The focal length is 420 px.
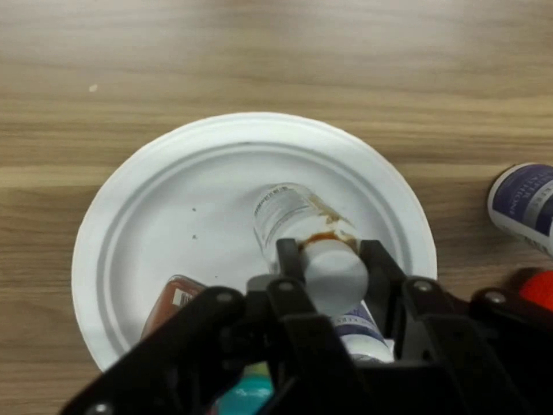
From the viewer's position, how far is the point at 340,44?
0.781ft

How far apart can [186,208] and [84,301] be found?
0.082 m

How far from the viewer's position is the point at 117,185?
22.8 centimetres

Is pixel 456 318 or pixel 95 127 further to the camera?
pixel 95 127

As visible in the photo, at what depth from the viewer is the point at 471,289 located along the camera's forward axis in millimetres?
293

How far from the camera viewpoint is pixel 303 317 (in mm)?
104

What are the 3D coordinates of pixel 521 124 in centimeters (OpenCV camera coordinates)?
(14.6, -4.9, 26.2)

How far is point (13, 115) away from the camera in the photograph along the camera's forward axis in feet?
0.753

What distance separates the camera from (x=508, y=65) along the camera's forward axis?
9.87 inches

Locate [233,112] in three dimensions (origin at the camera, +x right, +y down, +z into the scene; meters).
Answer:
(-0.025, -0.055, 0.243)

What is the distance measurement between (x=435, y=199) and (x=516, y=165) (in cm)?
5.2

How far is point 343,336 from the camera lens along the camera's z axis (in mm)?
225

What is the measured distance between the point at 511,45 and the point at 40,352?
346 millimetres

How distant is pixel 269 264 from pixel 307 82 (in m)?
0.118

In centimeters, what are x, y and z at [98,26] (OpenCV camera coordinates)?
(-9.5, -9.7, 22.3)

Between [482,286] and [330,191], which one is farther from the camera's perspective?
[482,286]

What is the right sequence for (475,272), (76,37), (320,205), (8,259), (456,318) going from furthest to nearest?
1. (475,272)
2. (8,259)
3. (76,37)
4. (320,205)
5. (456,318)

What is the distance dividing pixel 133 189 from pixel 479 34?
21.1cm

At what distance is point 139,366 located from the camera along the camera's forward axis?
0.090 meters

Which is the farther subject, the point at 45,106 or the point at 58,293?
the point at 58,293

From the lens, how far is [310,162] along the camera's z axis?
24.1cm

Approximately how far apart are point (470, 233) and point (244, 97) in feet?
0.553

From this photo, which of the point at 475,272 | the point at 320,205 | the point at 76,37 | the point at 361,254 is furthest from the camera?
the point at 475,272
